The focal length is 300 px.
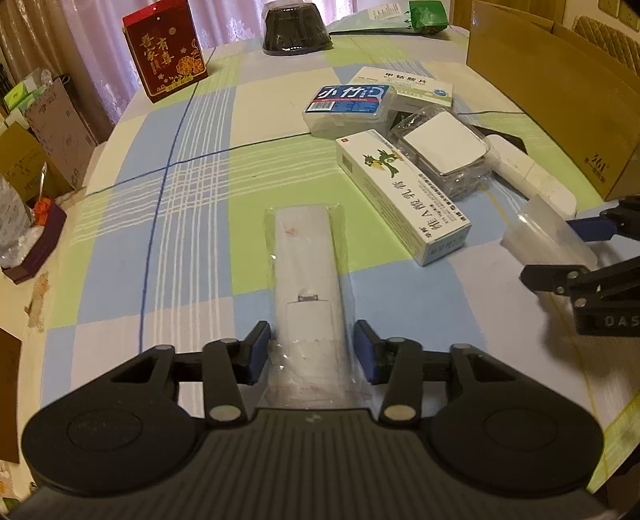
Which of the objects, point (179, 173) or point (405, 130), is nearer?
point (405, 130)

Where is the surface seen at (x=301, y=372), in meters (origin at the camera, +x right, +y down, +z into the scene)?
(-0.006, 0.055, 0.134)

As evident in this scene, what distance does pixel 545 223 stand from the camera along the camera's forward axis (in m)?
0.166

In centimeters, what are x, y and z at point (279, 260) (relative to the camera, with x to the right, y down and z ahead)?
(-2.0, 0.3, 17.8)

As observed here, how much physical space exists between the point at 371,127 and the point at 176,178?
193mm

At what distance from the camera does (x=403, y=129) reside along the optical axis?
235 mm

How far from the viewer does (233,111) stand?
0.333 m

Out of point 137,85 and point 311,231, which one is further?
point 137,85

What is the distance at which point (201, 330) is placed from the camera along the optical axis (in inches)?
7.01

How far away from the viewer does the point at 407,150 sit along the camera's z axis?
223mm

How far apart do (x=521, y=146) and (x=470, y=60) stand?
0.257m

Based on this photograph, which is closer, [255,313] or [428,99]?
[255,313]

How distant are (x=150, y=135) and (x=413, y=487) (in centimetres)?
42.4

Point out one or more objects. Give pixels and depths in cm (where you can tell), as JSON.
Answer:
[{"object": "cluttered counter", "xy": [208, 132], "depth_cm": 31.0}, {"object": "clear plastic bag", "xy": [306, 276]}]

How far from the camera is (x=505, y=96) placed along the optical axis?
0.322 m

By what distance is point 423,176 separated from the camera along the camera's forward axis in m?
0.199

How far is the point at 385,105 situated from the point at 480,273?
0.545 ft

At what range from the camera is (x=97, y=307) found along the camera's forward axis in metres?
0.194
